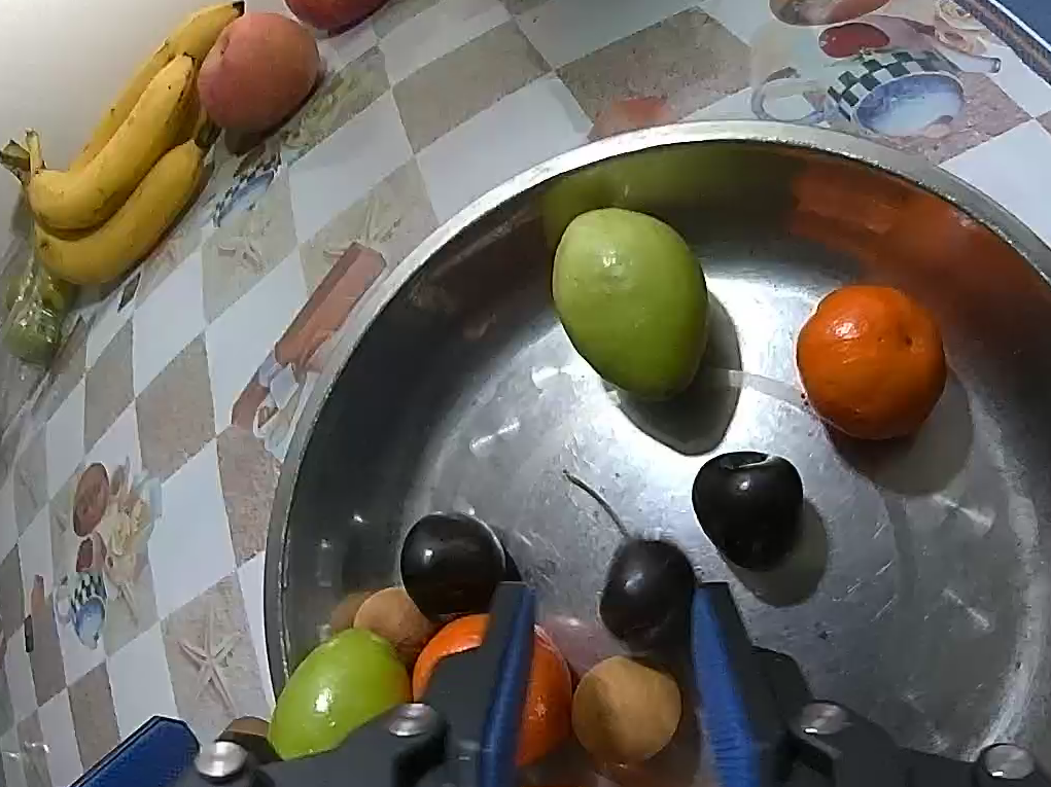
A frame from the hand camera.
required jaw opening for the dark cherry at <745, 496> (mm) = 25
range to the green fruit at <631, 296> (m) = 0.149
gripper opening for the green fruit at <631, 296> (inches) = 1.5
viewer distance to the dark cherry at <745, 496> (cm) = 13.7
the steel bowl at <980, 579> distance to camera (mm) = 134
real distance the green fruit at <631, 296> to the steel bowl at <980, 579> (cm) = 11.1
